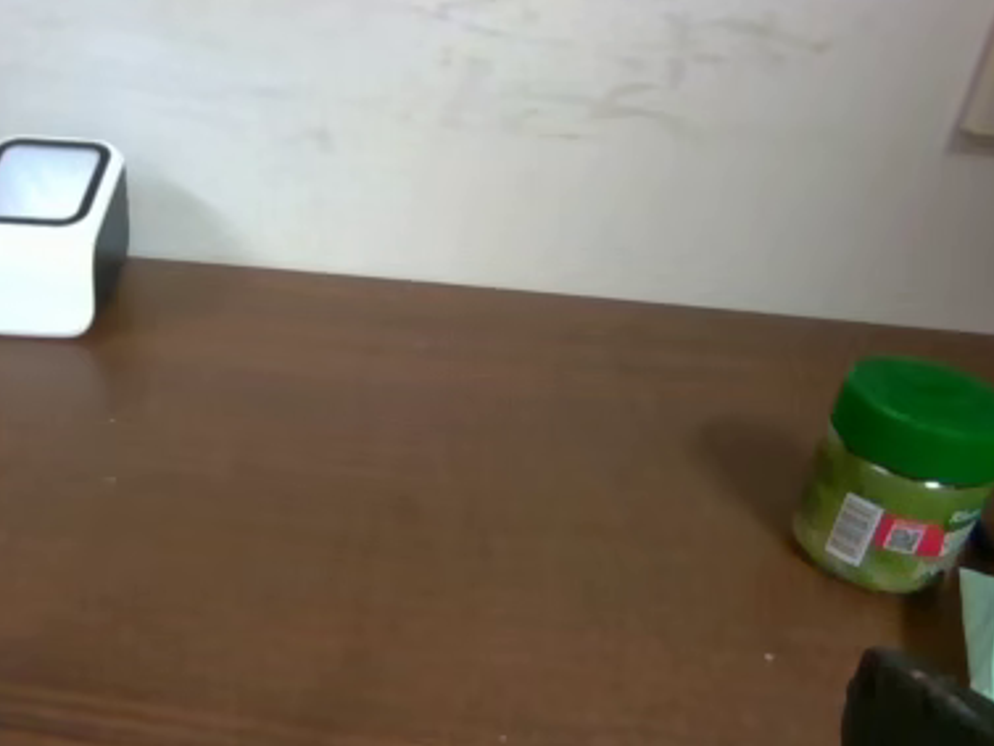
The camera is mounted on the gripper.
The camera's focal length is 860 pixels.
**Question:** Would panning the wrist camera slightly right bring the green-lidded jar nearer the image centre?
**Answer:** Yes.

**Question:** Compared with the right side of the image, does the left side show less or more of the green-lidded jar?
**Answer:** Less.

